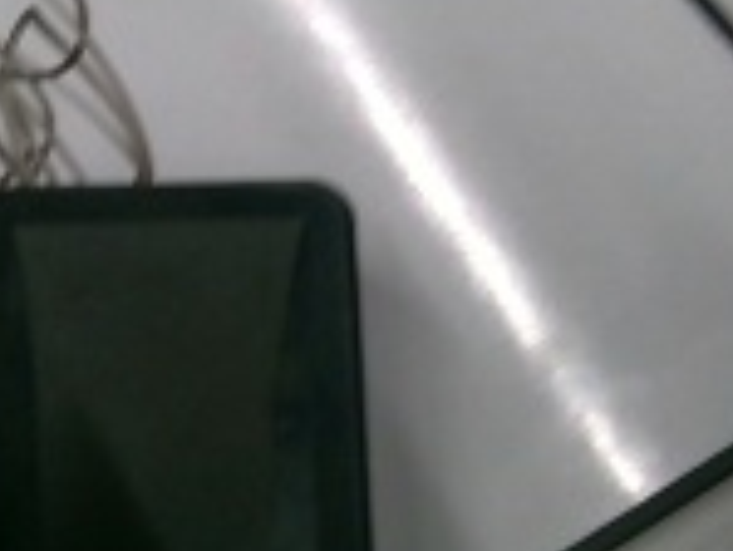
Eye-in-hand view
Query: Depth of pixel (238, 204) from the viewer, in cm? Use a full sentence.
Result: From where the picture was taken, pixel (238, 204) is about 13 cm away.
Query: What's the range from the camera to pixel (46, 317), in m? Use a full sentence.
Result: From the lens, pixel (46, 317) is about 0.13 m away.
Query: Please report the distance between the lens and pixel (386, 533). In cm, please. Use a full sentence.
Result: The camera is separated from pixel (386, 533) by 15 cm.
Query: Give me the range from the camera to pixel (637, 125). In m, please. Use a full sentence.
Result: From the viewpoint of this photo, pixel (637, 125) is 0.17 m away.
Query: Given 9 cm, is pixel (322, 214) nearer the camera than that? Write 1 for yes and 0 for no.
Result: 0
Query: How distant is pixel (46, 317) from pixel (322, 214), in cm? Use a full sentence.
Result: The Euclidean distance from pixel (322, 214) to pixel (46, 317) measures 4 cm.
